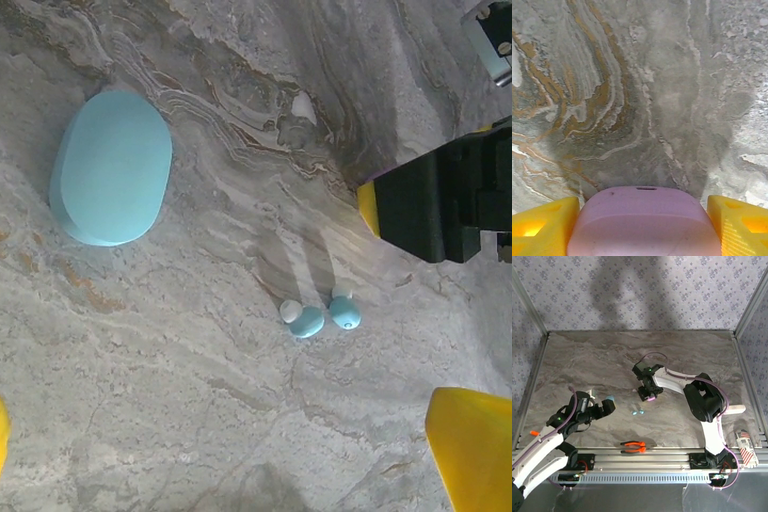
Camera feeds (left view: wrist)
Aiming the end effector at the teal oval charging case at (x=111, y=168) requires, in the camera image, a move up.
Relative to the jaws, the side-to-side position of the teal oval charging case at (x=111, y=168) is four centimetres to the left.
